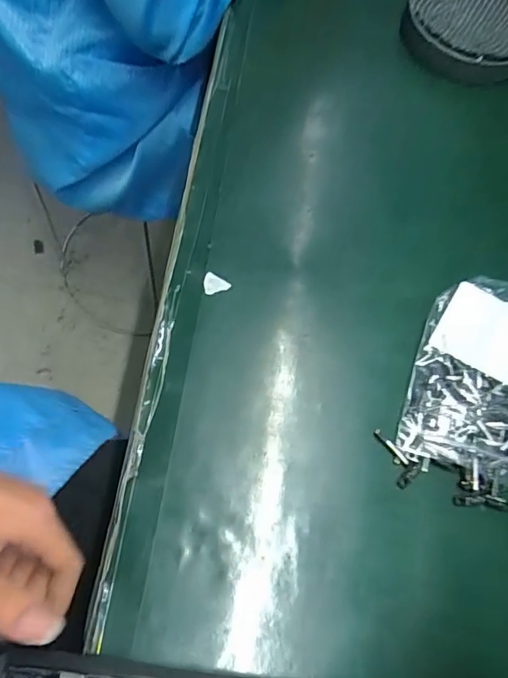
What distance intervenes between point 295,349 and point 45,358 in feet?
2.92

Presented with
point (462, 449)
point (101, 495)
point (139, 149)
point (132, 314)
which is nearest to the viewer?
point (462, 449)

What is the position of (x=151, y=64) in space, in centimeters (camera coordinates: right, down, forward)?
(-10.9, -28.3, 56.7)

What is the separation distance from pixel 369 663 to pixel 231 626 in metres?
0.08

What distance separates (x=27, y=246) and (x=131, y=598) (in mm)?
1097

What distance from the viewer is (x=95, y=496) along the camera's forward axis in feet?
1.43

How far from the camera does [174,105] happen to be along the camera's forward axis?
60.2 centimetres

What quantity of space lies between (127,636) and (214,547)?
66mm

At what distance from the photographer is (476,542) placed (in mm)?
302

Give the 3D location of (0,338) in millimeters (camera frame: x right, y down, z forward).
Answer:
(-583, 0, 1140)

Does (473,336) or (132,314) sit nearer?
(473,336)

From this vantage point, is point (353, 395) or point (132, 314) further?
point (132, 314)

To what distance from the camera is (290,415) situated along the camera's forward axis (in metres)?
0.32

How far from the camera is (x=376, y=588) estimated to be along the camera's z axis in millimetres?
282

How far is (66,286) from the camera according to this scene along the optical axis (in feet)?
3.79

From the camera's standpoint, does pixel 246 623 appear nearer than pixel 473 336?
Yes

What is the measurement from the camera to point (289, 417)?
32.2 centimetres

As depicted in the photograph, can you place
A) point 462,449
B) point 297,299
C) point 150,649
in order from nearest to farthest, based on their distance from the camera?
point 150,649 → point 462,449 → point 297,299

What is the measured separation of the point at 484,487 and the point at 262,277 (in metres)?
0.20

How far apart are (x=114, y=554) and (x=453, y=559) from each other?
0.664 ft

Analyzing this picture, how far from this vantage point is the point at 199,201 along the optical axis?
1.274 ft

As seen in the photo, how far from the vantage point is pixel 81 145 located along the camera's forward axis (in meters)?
0.68

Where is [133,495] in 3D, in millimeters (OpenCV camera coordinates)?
(-72, 94, 287)
